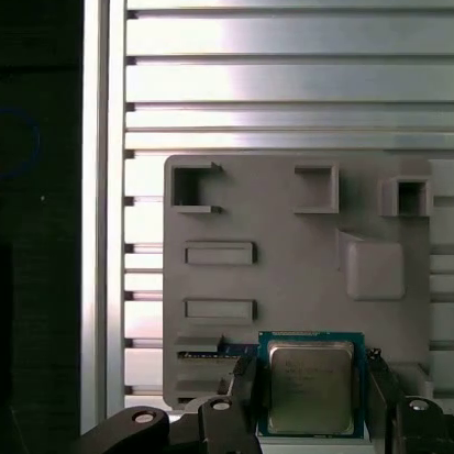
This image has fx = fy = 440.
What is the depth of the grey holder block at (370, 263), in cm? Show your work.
Physical size ~ 3.1 cm
Edge pixels: (370, 239), (370, 300)
Size in pixels = 300 - 239 = 61 px
Depth = focal length * physical size / size in pixels = 440 * 3.1 / 61 = 22.4 cm
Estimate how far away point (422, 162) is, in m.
0.359
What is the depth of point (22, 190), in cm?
123.9
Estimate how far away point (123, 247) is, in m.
0.369
